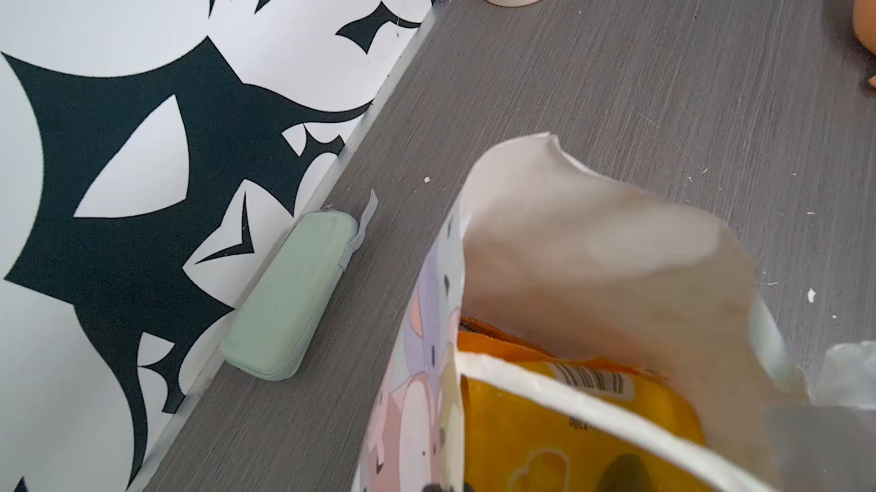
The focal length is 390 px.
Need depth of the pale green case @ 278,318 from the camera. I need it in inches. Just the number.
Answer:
14.7
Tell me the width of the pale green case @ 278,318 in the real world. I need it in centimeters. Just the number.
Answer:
7.2
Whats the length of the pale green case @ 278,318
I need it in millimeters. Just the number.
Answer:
172
